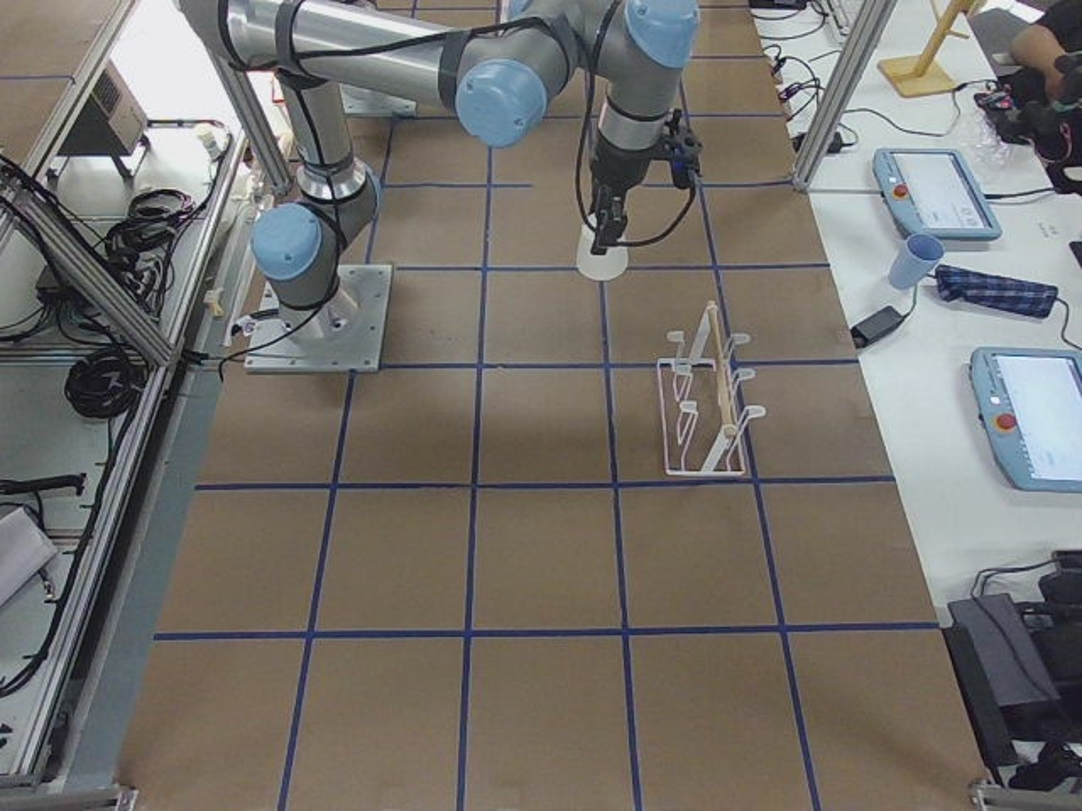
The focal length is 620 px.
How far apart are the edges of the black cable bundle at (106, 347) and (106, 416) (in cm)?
23.0
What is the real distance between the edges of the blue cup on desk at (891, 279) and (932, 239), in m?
0.113
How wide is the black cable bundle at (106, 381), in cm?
24.5
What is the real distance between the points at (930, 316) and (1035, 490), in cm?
40.1
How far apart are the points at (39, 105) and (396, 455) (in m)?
1.338
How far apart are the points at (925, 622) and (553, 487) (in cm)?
60.3
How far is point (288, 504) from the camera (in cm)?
105.1
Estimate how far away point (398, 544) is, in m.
1.014
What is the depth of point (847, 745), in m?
0.867
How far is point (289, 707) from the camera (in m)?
0.898
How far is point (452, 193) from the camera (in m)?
1.408
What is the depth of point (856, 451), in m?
1.087
